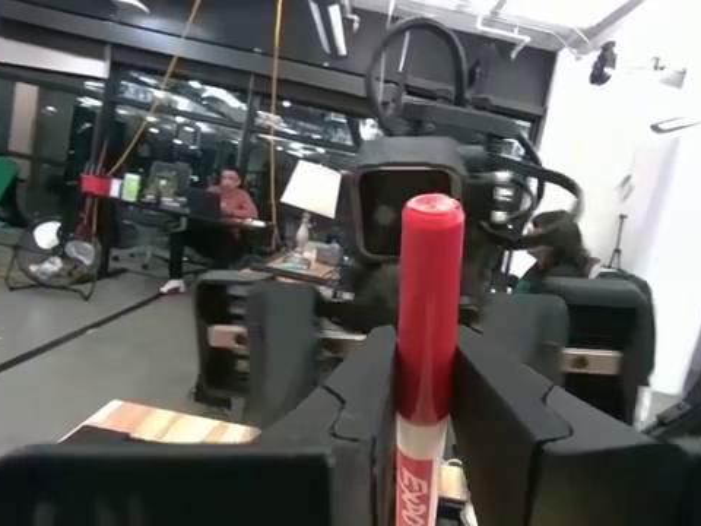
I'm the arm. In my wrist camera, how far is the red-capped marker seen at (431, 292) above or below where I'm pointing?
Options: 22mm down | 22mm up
22mm up
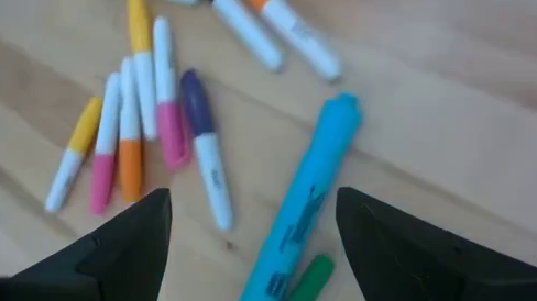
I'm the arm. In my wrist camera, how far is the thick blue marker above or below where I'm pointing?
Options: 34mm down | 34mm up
34mm down
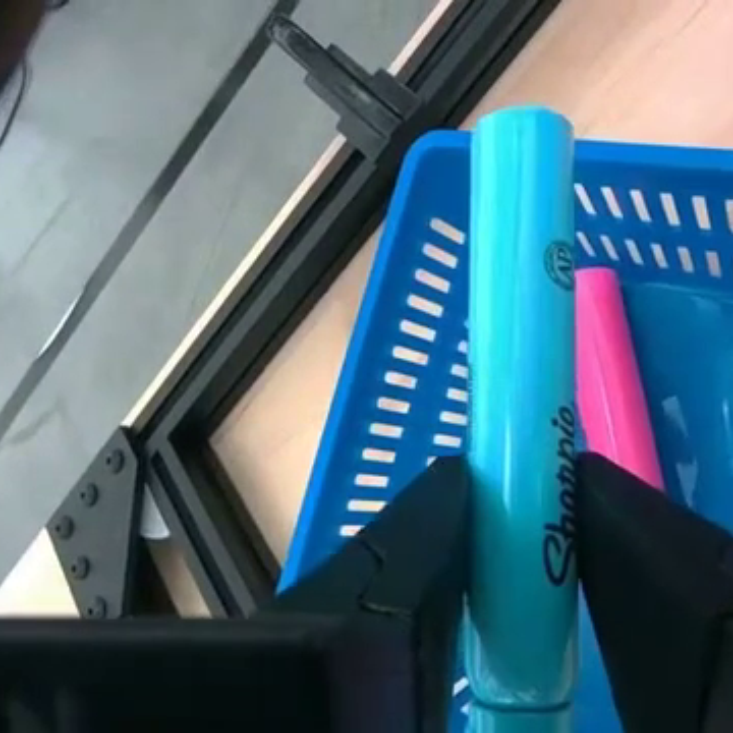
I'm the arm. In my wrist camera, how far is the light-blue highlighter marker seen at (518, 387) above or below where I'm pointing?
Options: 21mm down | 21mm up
21mm up
